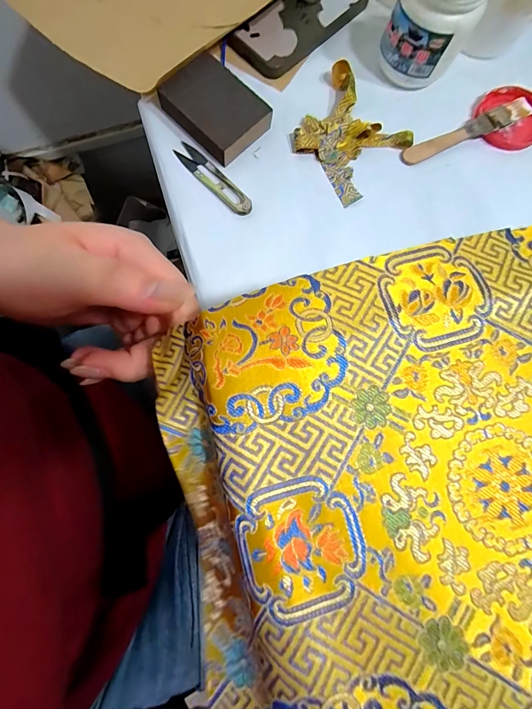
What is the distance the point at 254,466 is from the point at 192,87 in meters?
0.37

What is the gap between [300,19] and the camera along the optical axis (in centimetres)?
35.7

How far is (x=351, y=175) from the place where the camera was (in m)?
0.35

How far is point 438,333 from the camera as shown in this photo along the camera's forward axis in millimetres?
143

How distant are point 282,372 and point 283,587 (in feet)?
0.23

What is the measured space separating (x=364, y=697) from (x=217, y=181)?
1.179 feet

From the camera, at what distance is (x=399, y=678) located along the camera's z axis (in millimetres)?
126

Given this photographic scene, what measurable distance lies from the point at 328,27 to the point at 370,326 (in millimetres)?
418

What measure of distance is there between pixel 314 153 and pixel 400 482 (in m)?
0.33

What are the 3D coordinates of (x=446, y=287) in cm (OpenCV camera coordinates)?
(7.3, -2.8, 14.5)

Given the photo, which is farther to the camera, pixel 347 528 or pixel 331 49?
pixel 331 49

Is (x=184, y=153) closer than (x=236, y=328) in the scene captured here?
No

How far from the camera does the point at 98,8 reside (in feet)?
1.12

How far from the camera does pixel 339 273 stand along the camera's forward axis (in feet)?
0.47

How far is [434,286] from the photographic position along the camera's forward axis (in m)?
0.14

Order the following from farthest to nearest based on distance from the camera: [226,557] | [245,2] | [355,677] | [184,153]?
[245,2] > [184,153] > [226,557] > [355,677]

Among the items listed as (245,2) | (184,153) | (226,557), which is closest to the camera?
(226,557)

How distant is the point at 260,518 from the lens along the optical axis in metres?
0.13

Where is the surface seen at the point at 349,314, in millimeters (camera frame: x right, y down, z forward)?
(33, -17, 140)

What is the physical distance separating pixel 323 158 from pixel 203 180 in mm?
125

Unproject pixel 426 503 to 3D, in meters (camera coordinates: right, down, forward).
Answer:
(0.057, 0.052, 0.134)

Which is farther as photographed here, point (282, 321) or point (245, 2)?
point (245, 2)

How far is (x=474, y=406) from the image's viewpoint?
0.14 metres
